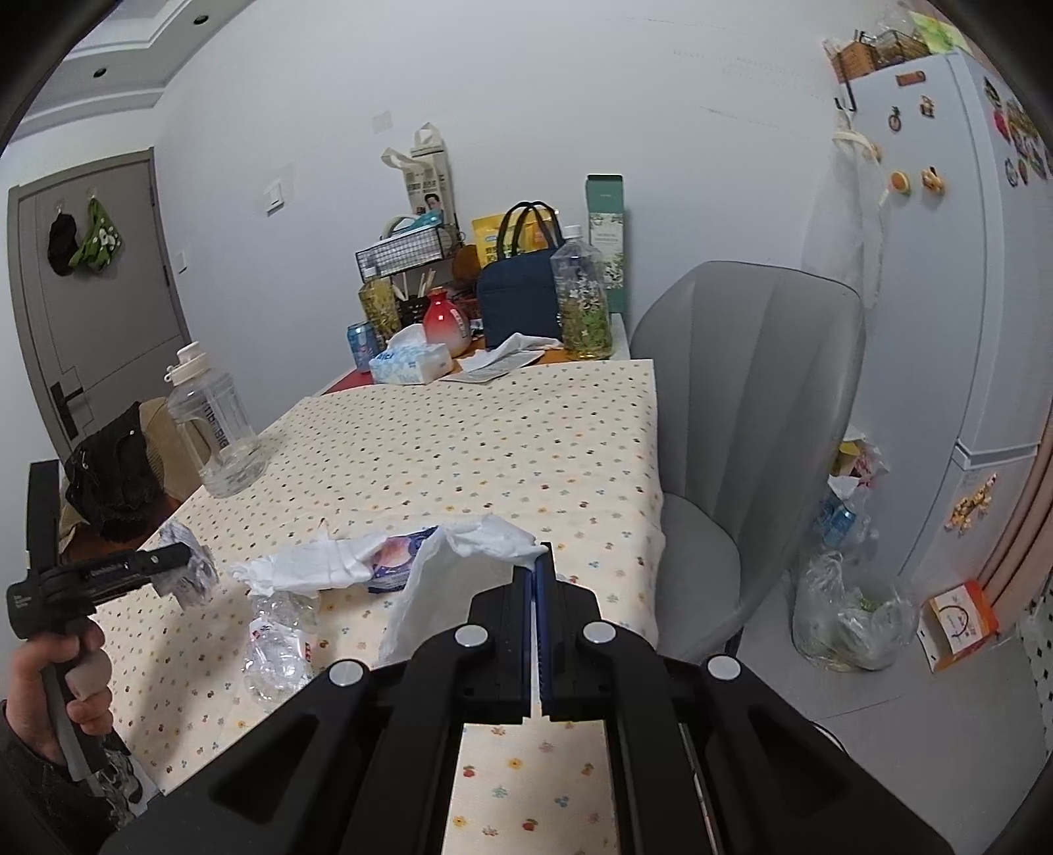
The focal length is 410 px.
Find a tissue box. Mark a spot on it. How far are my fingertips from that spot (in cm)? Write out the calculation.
Where the fingertips would meet: pixel (530, 562), depth ≈ 12.9 cm
Tissue box: pixel (414, 363), depth ≈ 66.9 cm
Forward = object depth - fingertip depth = 66.9 - 12.9 = 54.0 cm
Right of the fingertips ≈ -19.4 cm
Down from the fingertips ≈ -18.8 cm
Straight-line distance = sqrt(forward^2 + right^2 + down^2) = sqrt(54.0^2 + (-19.4)^2 + (-18.8)^2) = 60.4 cm
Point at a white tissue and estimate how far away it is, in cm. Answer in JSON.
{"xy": [469, 556], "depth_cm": 12.5}
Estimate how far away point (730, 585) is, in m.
0.567
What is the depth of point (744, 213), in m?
0.793
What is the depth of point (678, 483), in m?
0.773
